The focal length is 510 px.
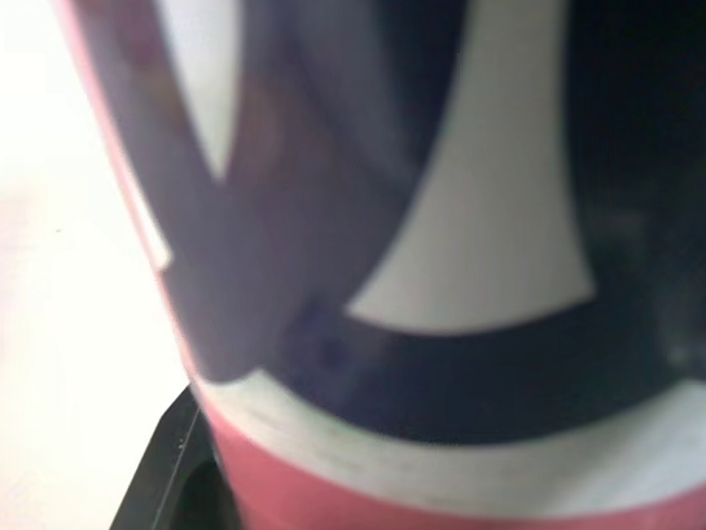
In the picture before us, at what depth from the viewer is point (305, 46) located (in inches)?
2.61

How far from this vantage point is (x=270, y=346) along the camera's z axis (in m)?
0.077

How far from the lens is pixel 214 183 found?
0.259 ft

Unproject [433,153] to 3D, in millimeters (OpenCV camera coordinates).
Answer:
(11, -15, 69)

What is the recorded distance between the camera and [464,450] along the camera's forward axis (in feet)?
0.230

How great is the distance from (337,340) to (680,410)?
2.20 inches

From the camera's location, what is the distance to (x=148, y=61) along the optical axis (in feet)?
0.268

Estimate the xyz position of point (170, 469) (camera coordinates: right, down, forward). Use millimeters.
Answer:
(-24, 27, 68)

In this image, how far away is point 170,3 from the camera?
76 millimetres

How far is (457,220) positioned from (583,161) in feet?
0.062

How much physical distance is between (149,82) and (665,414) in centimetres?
9.6

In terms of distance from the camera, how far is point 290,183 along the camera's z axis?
0.074m

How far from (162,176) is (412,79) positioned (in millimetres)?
44

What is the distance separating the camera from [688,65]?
0.065m

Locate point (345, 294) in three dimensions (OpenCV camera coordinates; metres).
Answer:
(-0.001, 0.004, 0.074)

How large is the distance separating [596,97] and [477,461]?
0.169 ft

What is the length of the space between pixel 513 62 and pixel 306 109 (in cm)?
2.7

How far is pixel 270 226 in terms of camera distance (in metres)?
0.076
